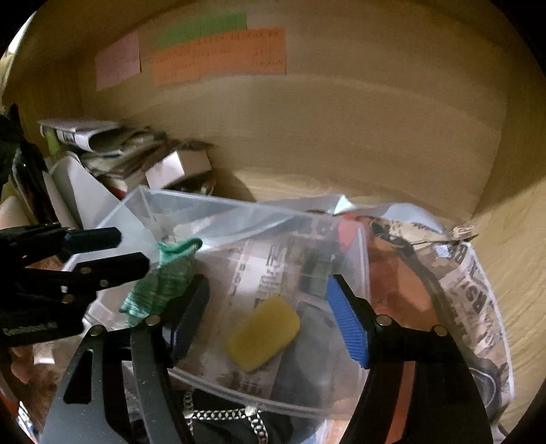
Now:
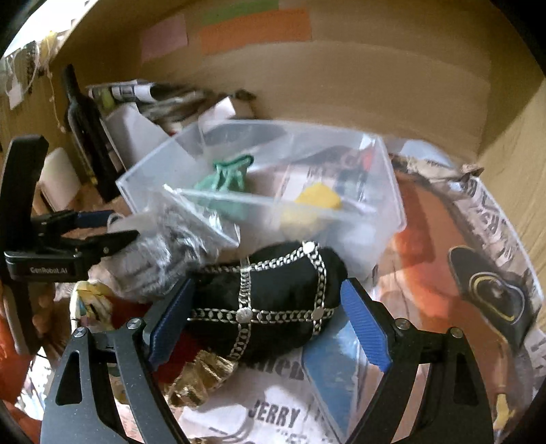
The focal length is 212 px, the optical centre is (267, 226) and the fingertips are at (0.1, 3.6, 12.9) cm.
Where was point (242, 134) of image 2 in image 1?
[194, 202]
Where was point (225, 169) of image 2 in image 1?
[168, 256]
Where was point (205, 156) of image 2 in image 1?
[152, 224]
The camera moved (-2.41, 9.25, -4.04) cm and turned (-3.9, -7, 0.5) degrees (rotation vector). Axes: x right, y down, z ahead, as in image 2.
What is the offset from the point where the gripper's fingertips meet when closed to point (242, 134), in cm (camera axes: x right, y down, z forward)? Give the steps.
Same point in image 1: (194, 202)
Lens distortion: too large to triangulate
Estimated depth: about 27.9 cm
Right of the camera: about -3.5 cm
Down from the camera: about -13.2 cm
From the fingertips = (right, down, depth) - fingertips = (-3.5, -13.2, 27.9) - (0.1, 3.6, 12.9) = (-3.6, -16.8, 15.0) cm
Between the fingers? no
